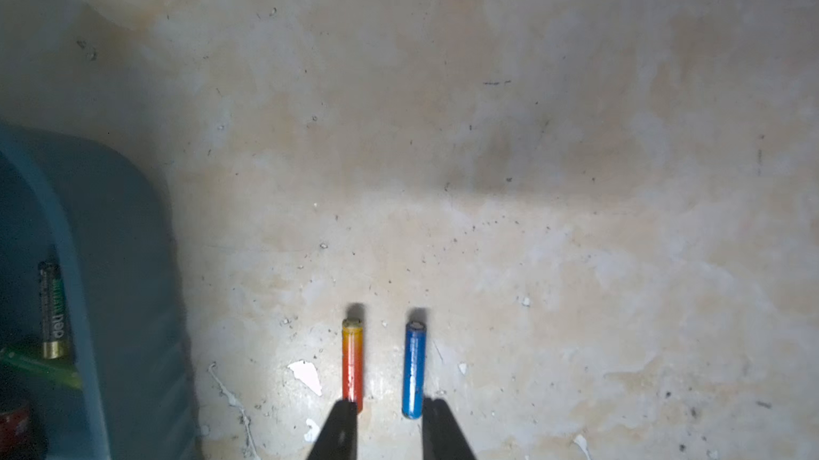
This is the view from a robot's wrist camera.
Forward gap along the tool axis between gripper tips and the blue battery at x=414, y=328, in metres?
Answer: Around 0.066 m forward.
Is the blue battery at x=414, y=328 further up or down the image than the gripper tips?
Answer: The blue battery at x=414, y=328 is further up in the image.
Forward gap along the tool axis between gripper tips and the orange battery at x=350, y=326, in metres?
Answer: Around 0.066 m forward.
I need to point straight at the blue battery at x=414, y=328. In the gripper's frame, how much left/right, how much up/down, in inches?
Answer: Move the gripper 0.7 in right and 1.2 in down.
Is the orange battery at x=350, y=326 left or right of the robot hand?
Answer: Going by the photo, left.
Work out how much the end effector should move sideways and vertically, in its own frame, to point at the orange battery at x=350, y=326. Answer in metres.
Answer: You'd move 0.011 m left and 0.029 m down.
